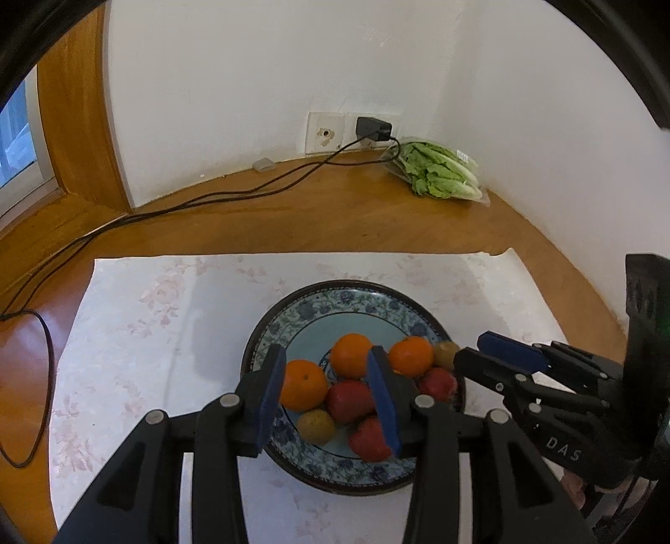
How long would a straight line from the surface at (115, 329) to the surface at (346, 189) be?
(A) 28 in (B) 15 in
B

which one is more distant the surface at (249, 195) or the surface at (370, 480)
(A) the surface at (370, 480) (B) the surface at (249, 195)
B

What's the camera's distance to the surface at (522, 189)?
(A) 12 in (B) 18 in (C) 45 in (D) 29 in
B

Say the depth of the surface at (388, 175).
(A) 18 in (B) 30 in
A

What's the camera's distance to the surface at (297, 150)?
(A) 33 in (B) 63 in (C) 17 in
C

